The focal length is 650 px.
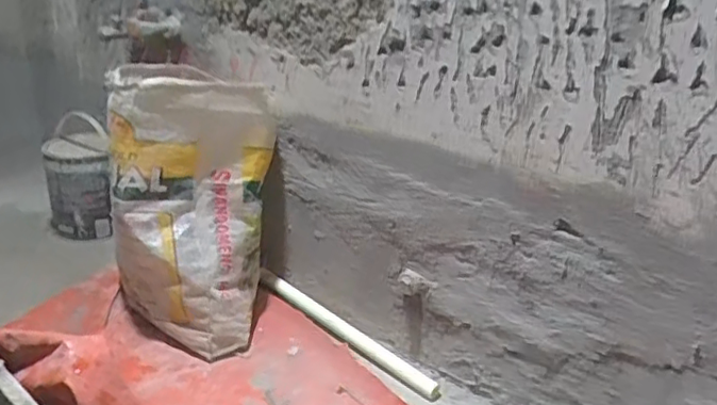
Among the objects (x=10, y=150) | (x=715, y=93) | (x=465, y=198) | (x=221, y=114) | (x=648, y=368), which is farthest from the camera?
(x=10, y=150)

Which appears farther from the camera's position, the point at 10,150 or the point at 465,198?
the point at 10,150

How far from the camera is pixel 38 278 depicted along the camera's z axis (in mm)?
1313

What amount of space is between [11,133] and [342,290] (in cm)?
113.2

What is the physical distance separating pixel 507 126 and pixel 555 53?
0.108 metres

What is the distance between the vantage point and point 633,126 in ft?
2.493

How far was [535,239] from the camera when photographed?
2.844 feet

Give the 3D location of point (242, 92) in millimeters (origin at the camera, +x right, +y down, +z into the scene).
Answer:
(-179, -169, 1001)

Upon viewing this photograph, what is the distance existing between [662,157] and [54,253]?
1.209 meters

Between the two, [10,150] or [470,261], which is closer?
[470,261]

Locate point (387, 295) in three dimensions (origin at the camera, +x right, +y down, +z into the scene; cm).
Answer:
(4.8, 15.4, 107.5)

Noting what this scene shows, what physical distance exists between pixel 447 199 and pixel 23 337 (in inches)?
24.86

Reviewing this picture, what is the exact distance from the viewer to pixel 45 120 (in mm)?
1695

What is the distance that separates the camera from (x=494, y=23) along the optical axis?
0.828 m

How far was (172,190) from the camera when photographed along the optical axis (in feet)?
3.389

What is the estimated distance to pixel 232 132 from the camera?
1058 mm

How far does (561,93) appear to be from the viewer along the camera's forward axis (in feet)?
2.608

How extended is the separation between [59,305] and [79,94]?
0.635 metres

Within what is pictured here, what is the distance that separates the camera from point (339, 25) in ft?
3.277

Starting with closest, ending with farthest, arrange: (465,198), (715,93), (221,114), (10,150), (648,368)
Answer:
(715,93) < (648,368) < (465,198) < (221,114) < (10,150)

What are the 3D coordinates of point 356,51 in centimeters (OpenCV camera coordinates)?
(-0.2, -22.8, 98.7)

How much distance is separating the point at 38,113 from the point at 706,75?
1.567 metres
